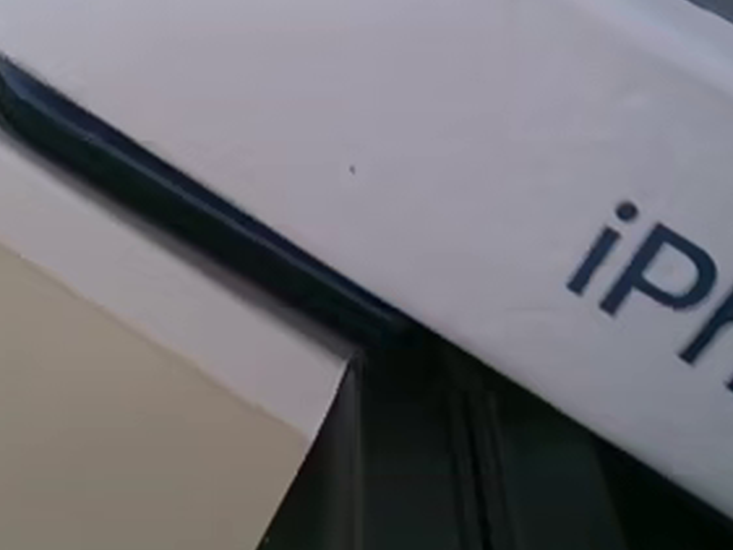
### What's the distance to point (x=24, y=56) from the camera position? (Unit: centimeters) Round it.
Point (x=24, y=56) sits about 8 cm away.

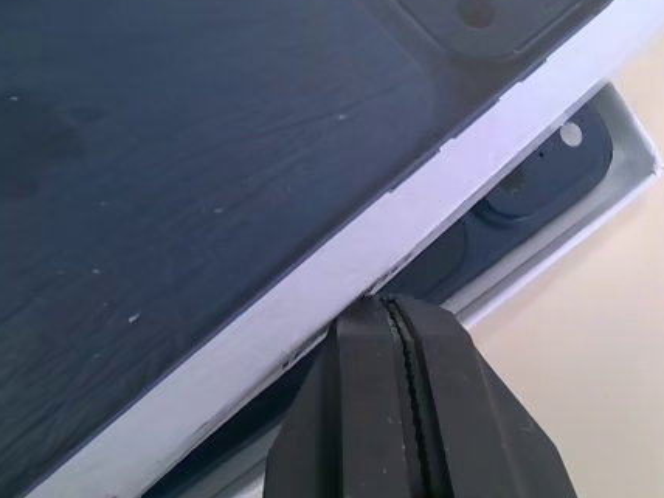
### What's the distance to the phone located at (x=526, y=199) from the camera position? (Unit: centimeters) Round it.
The phone located at (x=526, y=199) sits about 14 cm away.

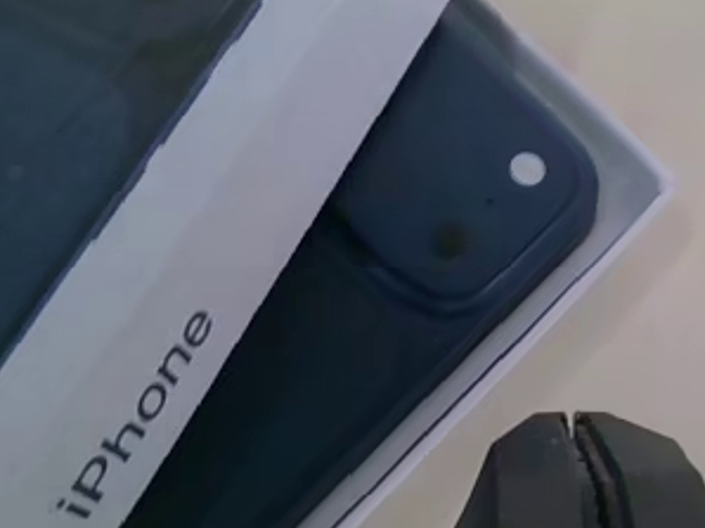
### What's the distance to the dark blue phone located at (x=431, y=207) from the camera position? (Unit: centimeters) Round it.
The dark blue phone located at (x=431, y=207) sits about 17 cm away.

